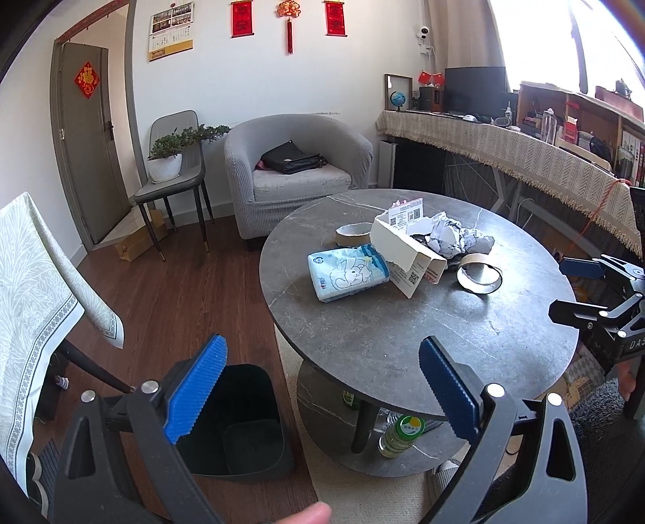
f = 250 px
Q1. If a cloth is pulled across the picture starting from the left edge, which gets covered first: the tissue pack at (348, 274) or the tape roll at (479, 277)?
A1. the tissue pack

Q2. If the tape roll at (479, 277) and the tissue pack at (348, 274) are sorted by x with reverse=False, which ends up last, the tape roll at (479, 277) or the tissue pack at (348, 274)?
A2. the tape roll

